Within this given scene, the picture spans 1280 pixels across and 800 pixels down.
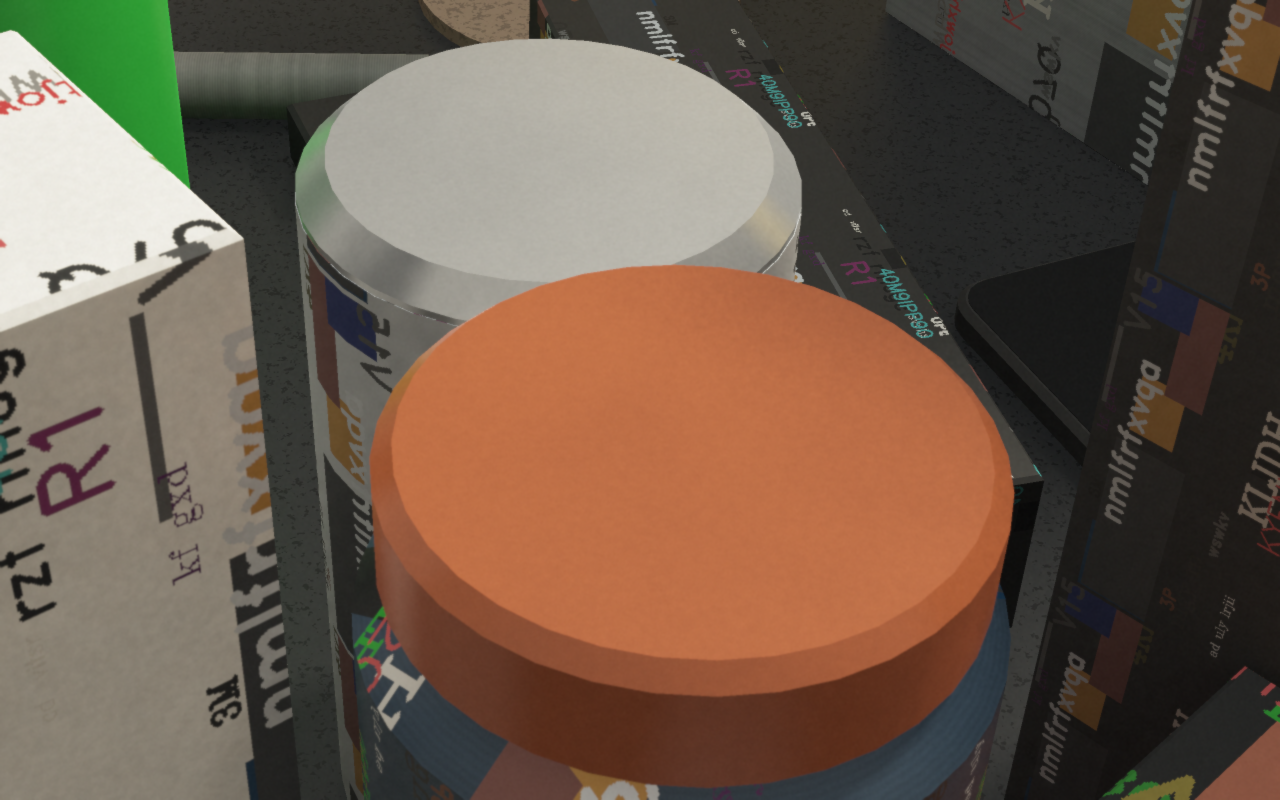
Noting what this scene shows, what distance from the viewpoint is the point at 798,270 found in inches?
15.36

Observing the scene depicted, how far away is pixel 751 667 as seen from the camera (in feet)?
0.526

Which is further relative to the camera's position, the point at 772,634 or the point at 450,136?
the point at 450,136

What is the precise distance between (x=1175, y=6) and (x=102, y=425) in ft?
1.187

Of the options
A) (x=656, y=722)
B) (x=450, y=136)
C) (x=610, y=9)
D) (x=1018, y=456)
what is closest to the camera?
(x=656, y=722)

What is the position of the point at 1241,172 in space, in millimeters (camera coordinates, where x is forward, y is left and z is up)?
(234, -69, 26)

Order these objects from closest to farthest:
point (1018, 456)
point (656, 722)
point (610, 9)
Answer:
1. point (656, 722)
2. point (1018, 456)
3. point (610, 9)

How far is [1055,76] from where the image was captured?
500 mm

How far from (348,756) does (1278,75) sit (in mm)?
174

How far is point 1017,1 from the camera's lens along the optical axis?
502 mm

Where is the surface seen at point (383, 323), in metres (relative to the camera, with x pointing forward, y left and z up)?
(0.247, 0.031, 0.009)

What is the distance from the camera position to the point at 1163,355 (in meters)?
0.254

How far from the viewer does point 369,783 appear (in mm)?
194

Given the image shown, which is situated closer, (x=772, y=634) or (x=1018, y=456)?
(x=772, y=634)

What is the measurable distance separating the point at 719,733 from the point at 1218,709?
0.387 ft

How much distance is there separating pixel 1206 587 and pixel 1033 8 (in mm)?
263

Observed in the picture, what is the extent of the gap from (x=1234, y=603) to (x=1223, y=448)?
2.3 cm

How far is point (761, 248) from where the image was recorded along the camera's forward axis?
0.253m

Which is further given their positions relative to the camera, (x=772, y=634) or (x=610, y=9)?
(x=610, y=9)

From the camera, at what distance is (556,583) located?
166 millimetres

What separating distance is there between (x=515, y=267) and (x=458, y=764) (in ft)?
0.272

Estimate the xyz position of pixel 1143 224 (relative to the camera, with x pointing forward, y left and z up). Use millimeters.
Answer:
(247, -61, 21)

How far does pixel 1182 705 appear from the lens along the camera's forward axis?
279mm
